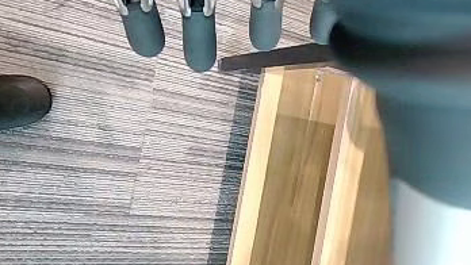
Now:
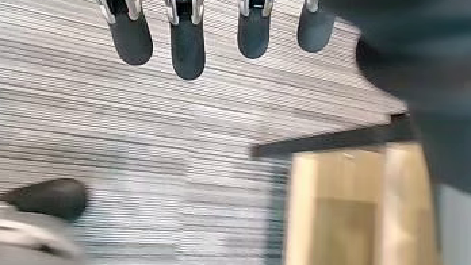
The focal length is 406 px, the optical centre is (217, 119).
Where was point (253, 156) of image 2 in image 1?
[222, 69]
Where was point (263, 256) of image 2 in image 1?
[224, 166]
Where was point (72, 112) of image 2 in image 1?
[30, 0]
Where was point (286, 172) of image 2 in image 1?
[253, 88]
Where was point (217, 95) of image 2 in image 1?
hidden
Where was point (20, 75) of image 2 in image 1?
out of view
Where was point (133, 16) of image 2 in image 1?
on the gripper
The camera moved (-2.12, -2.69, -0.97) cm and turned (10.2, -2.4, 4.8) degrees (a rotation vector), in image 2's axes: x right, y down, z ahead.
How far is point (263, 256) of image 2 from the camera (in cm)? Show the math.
In image 1: (224, 166)
Lens distortion: small
Corrected for the turn = (224, 166) rotated by (-10.2, 2.4, -4.8) degrees = (249, 240)
Parallax in y = 240 - 256 = -16 px
Pixels from centre = 240 - 119 = 121 px
Depth = (focal length × move down - pixels from centre × move ahead) / parallax = (406 × (-2.69) - 121 × (-0.97)) / (-16) = (-1092.14 - (-117.37)) / (-16) = -974.77 / (-16) = 60.9 cm
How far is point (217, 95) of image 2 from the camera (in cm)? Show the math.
In image 1: hidden, so can't triangulate
Depth by eye ≈ 61.5 cm
